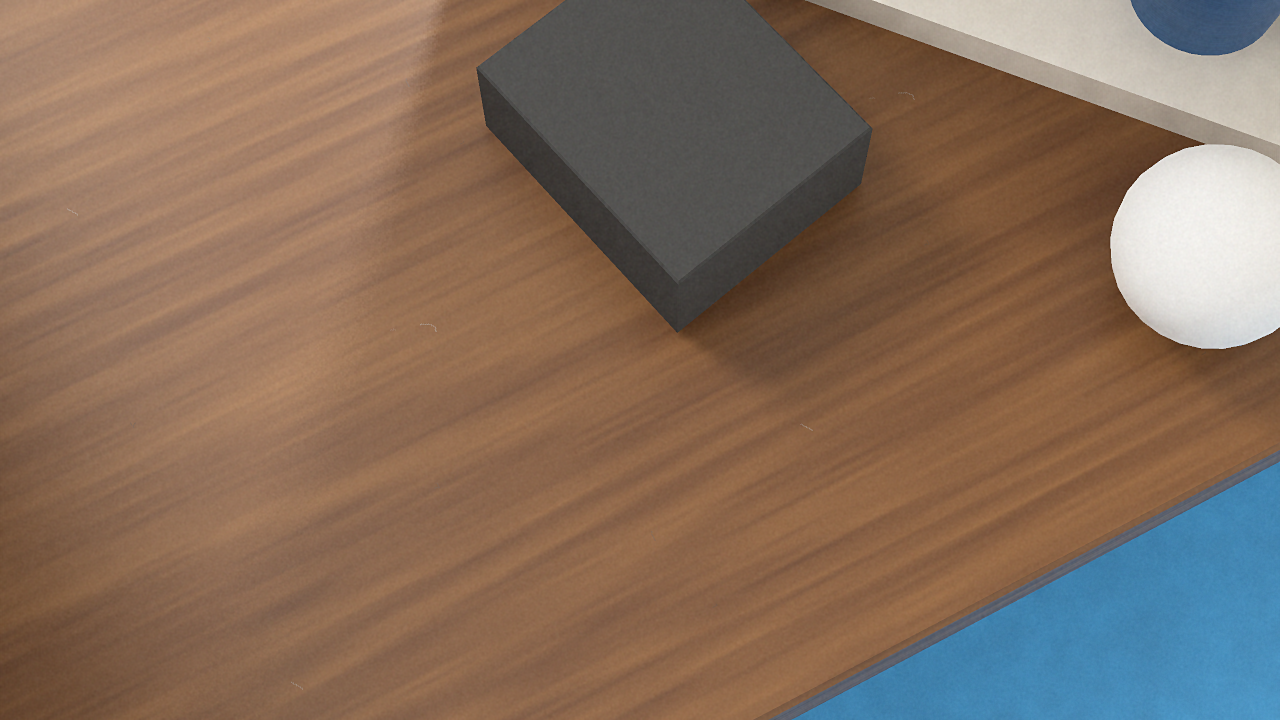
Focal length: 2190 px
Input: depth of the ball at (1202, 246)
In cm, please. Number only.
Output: 68.5
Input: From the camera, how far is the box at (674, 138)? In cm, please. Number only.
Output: 71.7
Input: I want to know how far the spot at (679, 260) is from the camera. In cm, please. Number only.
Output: 70.3
